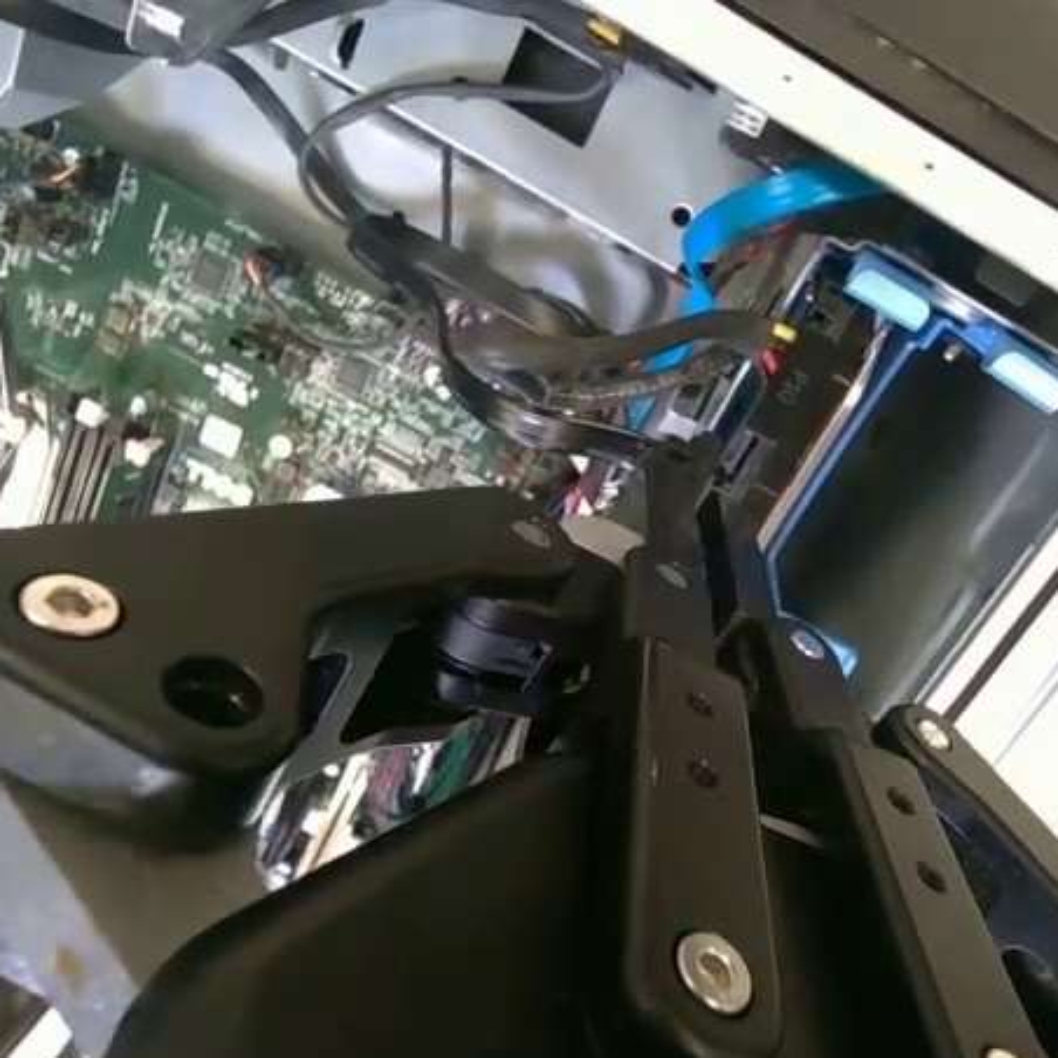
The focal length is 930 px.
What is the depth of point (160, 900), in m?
0.066
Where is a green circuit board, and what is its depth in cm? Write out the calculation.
Location: (143, 317)
Edges: (107, 506), (265, 238)
Apparent size = sqrt((265 - 107)**2 + (506 - 238)**2) = 311 px
True size ~ 11.2 cm
Depth = focal length * true size / apparent size = 930 * 11.2 / 311 = 33.5 cm
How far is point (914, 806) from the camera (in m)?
0.096
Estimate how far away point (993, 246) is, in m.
0.163
